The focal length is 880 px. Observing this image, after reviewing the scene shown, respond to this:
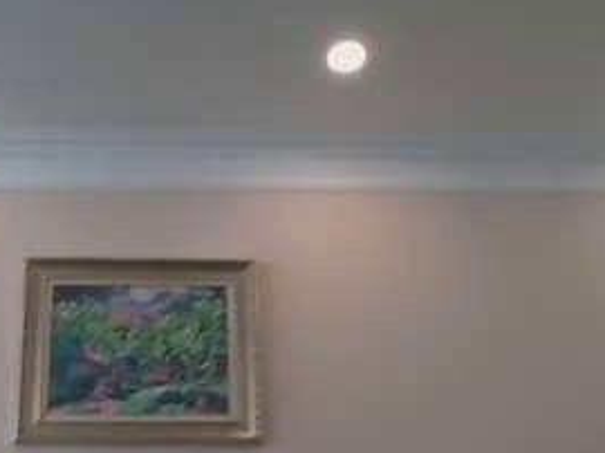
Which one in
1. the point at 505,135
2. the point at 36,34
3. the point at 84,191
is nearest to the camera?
the point at 36,34

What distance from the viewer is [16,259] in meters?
2.99

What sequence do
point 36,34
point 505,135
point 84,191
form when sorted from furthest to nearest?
1. point 505,135
2. point 84,191
3. point 36,34

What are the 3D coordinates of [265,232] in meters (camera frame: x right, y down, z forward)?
(-0.140, 0.023, 3.207)

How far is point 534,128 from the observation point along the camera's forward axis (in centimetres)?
348.9

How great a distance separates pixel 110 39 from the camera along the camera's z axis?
110.38 inches

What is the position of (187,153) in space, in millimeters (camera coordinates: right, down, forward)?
(-434, -269, 3283)

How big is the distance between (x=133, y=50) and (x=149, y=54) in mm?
53

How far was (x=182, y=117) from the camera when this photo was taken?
3.22 m

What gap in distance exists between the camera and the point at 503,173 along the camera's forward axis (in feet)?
11.45

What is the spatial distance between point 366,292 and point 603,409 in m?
0.89

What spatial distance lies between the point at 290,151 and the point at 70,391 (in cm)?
122.5

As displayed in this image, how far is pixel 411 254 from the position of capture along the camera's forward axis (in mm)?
3258

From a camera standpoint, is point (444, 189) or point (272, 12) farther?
point (444, 189)

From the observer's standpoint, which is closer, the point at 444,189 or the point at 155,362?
the point at 155,362

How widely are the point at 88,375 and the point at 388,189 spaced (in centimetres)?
131.6

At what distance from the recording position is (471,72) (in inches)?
124.15

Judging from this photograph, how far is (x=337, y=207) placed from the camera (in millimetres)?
3304

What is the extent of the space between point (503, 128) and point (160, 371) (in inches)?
62.44

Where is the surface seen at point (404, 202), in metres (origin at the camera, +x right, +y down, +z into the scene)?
(0.365, -0.081, 3.361)

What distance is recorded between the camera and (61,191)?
3.15 m

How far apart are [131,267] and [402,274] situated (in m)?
0.96
